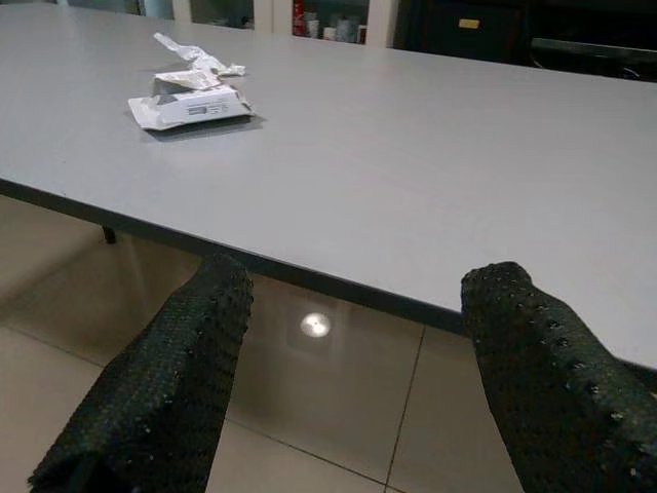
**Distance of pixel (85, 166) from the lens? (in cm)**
35 centimetres

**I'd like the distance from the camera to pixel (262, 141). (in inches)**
16 inches

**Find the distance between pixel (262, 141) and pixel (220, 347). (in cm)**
35 centimetres

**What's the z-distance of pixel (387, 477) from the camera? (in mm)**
844 millimetres

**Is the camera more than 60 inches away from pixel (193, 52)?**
no

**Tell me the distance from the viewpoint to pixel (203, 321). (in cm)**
7 centimetres

